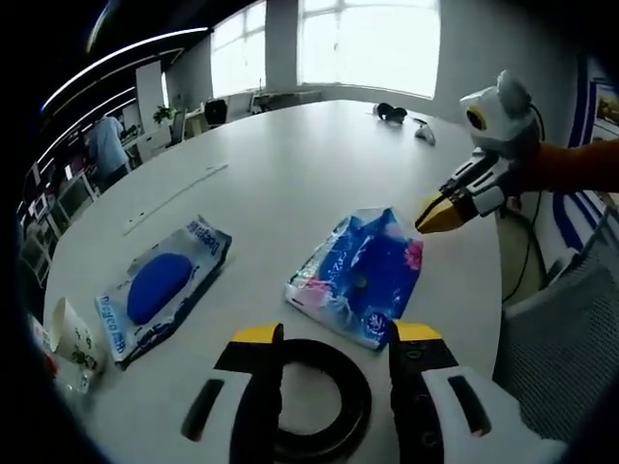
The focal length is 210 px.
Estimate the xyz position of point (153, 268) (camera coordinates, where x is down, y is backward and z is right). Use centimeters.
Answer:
(3.8, -18.5, -22.1)

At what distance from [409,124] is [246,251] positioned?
95.4cm

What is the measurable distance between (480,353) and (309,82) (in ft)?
9.61

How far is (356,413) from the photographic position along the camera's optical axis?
10.5 cm

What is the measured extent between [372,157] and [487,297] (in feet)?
1.25

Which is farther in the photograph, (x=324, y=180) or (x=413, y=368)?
(x=324, y=180)

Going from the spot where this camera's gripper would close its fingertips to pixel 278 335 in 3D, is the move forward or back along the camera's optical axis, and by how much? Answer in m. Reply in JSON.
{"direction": "back", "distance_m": 0.029}

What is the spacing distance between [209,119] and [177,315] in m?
2.51

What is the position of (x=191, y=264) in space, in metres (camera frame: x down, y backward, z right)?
(0.031, -0.201, -0.162)

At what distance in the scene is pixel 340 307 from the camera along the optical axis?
0.16m

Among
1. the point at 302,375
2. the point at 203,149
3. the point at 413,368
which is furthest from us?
the point at 203,149

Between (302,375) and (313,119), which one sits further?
(313,119)

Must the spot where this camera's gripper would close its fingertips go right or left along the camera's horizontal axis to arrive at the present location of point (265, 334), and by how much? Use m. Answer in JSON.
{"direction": "left", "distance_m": 0.029}

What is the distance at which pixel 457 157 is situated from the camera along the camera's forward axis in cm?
52.9

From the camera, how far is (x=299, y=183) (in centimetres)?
34.6

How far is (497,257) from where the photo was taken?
8.80 inches

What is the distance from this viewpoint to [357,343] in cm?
15.6

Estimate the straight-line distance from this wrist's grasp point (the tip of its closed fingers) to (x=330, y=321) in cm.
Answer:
4.5

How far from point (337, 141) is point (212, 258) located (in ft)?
1.52

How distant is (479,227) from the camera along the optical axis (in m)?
0.27

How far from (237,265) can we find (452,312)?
238 millimetres

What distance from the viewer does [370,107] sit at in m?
1.16

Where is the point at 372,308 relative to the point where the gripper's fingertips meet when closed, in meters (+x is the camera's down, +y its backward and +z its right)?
(0.011, -0.043, 0.041)

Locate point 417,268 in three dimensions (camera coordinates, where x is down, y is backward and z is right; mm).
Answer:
(31, -195, 91)

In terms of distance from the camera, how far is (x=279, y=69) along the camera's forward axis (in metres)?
2.06

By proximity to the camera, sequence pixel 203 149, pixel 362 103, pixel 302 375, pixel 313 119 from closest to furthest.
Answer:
1. pixel 302 375
2. pixel 203 149
3. pixel 313 119
4. pixel 362 103

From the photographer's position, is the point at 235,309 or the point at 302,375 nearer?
the point at 302,375
